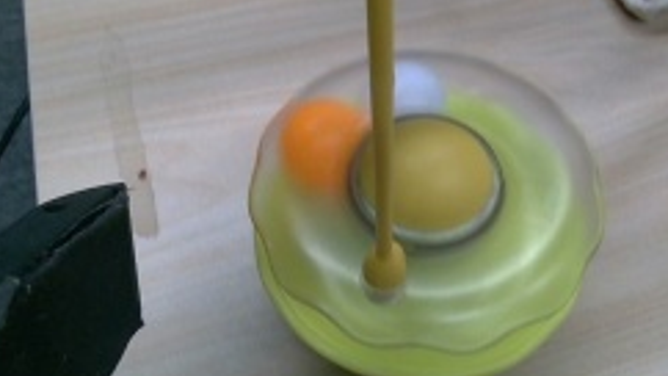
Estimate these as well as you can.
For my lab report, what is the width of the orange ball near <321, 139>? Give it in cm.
2.0 cm
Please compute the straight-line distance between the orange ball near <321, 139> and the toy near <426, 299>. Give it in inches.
1.9 in
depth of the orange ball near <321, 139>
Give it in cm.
15.0 cm
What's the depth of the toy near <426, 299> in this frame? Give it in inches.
5.2 in
